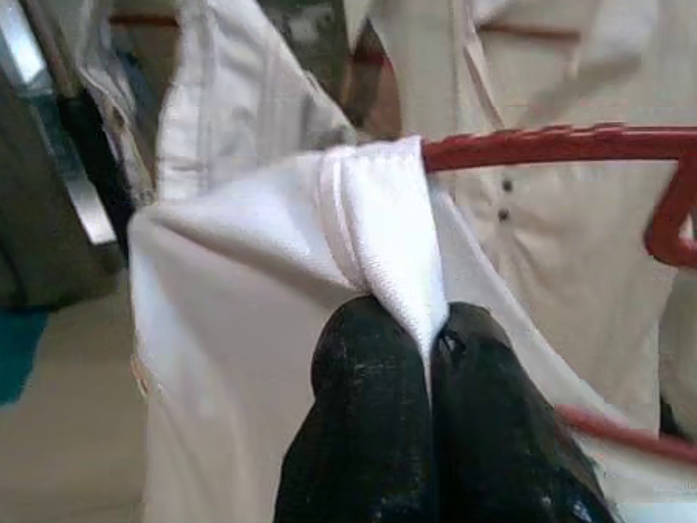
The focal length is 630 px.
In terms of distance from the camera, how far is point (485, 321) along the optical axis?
0.083m

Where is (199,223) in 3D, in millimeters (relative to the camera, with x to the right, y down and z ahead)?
(-32, -8, 136)

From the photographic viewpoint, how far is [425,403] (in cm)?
6.9

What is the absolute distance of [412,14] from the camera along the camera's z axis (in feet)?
1.763

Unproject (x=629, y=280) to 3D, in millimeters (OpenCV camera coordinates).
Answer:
(252, 18, 556)

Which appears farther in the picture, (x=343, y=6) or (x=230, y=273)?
(x=343, y=6)

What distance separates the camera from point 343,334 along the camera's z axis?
77 mm

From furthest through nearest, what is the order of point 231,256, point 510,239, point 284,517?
1. point 510,239
2. point 231,256
3. point 284,517

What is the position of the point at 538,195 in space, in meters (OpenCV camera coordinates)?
(0.166, -0.057, 0.549)

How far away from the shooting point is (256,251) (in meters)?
0.119

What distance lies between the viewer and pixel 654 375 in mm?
624

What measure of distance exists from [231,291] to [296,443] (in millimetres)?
69

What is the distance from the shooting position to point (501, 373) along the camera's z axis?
72mm

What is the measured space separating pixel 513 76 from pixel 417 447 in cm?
49.6

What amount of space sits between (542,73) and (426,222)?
0.451 metres

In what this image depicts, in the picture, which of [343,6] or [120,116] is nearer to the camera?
[120,116]

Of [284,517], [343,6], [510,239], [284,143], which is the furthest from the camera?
[343,6]

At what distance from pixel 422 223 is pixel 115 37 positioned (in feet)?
1.533

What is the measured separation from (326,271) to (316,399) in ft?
0.103

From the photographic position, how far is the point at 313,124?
15.56 inches

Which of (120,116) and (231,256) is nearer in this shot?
(231,256)

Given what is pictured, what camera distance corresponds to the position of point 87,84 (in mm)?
478

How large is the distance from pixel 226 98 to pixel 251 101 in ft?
0.054
